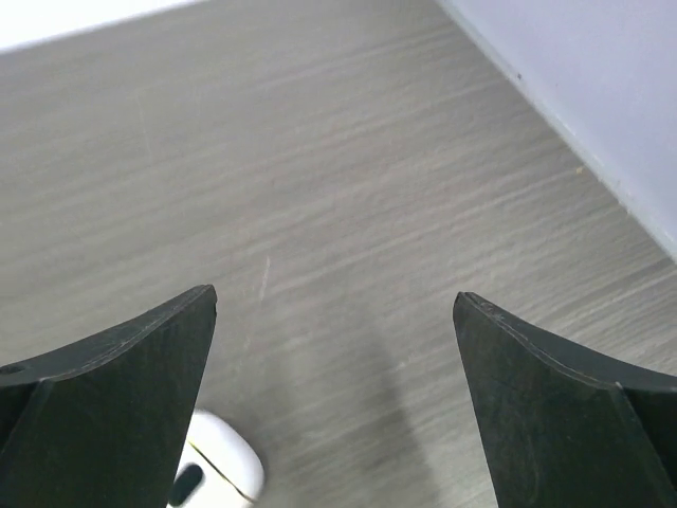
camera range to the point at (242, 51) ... 364 millimetres
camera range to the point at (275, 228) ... 272 millimetres
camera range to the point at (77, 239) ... 273 millimetres
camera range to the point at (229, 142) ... 311 millimetres
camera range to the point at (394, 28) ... 374 millimetres
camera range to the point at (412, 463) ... 203 millimetres
